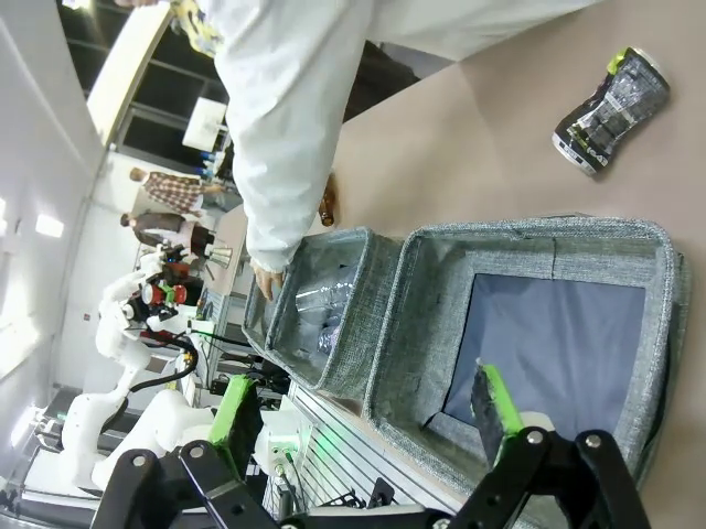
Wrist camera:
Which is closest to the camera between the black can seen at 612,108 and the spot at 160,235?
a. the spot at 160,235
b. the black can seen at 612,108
b. the black can seen at 612,108
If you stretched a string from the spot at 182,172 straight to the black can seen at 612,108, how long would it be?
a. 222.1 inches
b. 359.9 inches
a. 222.1 inches
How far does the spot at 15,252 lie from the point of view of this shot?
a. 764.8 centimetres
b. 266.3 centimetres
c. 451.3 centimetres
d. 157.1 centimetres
b. 266.3 centimetres
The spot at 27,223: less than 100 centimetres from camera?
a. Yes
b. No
b. No
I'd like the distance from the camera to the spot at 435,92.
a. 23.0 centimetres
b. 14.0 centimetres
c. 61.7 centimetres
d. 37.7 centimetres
c. 61.7 centimetres
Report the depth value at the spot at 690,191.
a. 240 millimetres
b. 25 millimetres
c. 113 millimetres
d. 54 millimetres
a. 240 millimetres
